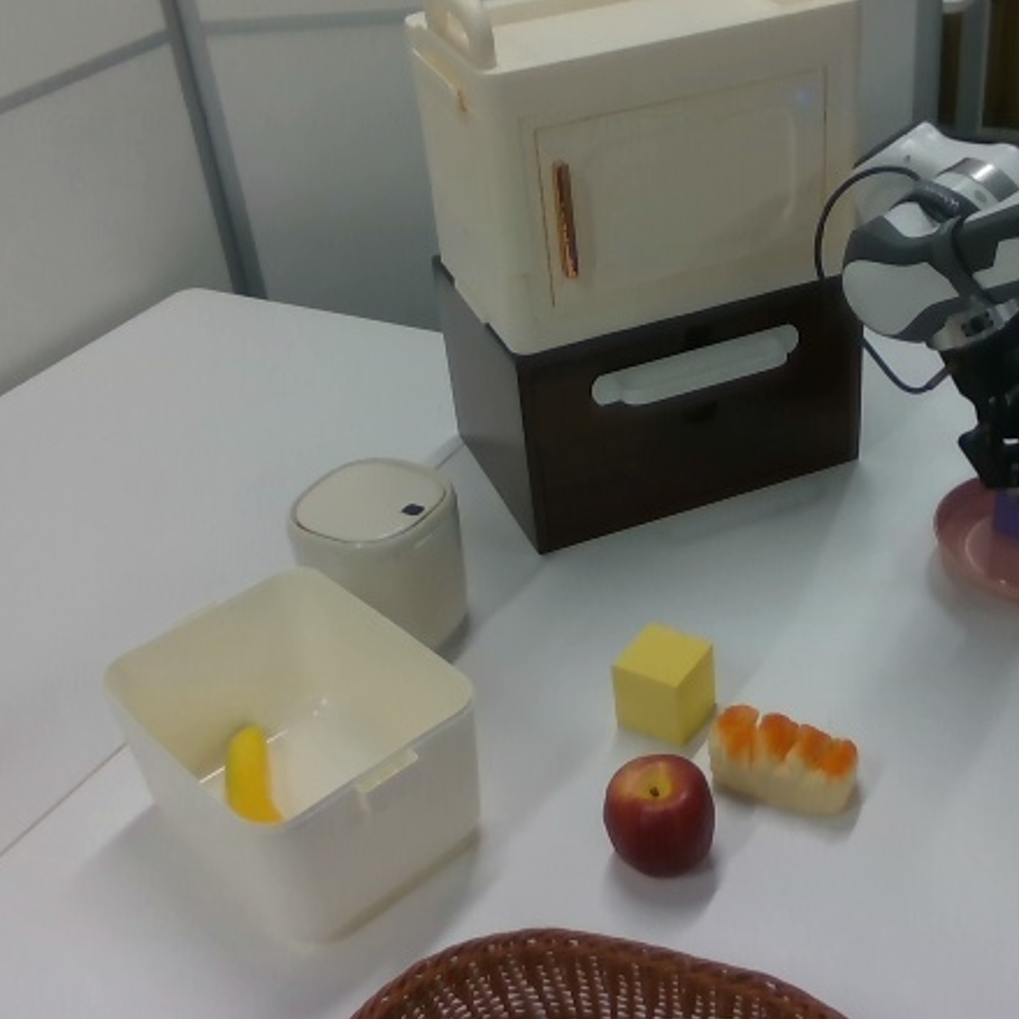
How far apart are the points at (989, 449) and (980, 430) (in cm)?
1.9
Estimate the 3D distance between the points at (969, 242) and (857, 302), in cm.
13.3
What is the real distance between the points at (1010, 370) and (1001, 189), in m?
0.188
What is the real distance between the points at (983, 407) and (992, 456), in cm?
4.4
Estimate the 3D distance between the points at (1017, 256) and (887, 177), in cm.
23.1
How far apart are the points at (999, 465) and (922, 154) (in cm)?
27.5
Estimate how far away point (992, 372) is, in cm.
119.6
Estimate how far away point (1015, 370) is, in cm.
119.5
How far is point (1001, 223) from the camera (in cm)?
93.5
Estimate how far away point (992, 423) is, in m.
1.215
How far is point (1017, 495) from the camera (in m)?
1.240
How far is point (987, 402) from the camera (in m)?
1.212
